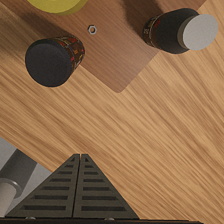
Tell me which way, left or right, the TCP should go for the bottle.
right
Tell me which way, left or right, the TCP should go for the can.
left
Which way is the nut from the hand, and how far along each of the hand's axes?
0.0 inches to the right, then 3.8 inches up, then 8.3 inches forward
Determine the vertical component, in the gripper camera image, of the bottle's offset from the gripper's pointing line.
3.6 inches up
How much up or down, in end-effector terms, separates the jaws' aim from the can?
2.5 inches up
6.6 inches forward along the gripper axis — would that still leave it short of the can?
no
